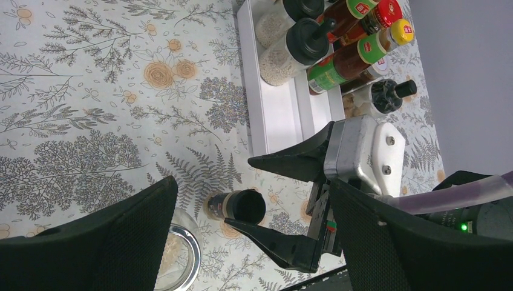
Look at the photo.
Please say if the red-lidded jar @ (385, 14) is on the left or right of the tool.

Right.

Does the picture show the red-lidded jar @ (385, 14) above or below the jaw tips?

Above.

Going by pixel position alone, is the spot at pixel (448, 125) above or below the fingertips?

Above.

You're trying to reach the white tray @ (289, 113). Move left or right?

Right.

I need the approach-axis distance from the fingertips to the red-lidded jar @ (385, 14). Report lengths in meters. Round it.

0.36 m.

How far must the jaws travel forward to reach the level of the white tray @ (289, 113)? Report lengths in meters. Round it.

0.26 m.

